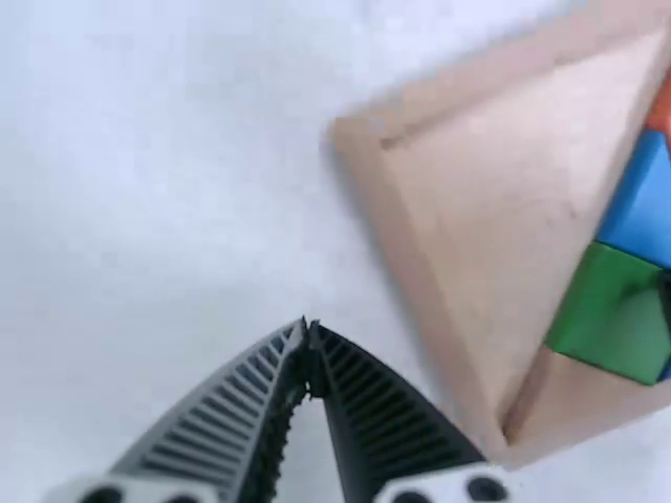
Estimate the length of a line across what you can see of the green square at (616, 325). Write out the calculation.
True span: about 3.4 cm
Edge pixels: (600, 367), (642, 260)
Apparent span = sqrt((642 - 600)^2 + (367 - 260)^2) = 115 px
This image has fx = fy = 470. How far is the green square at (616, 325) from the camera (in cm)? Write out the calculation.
Depth = focal length * true span / apparent span = 470 * 3.4 / 115 = 13.9 cm
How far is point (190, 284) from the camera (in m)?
0.139
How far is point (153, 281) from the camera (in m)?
0.138
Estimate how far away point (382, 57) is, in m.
0.126
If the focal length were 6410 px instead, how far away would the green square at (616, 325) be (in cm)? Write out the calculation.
Depth = focal length * true span / apparent span = 6410 * 3.4 / 115 = 189.5 cm
